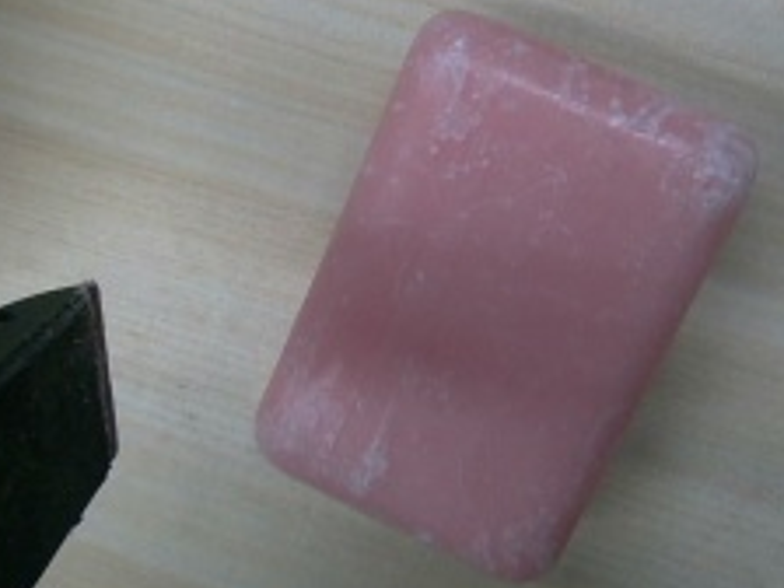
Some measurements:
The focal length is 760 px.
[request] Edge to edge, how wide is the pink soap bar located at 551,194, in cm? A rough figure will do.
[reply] Somewhere near 5 cm.
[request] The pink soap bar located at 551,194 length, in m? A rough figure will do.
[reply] 0.07 m end to end.
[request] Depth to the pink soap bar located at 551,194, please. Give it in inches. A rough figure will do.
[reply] About 4 in.
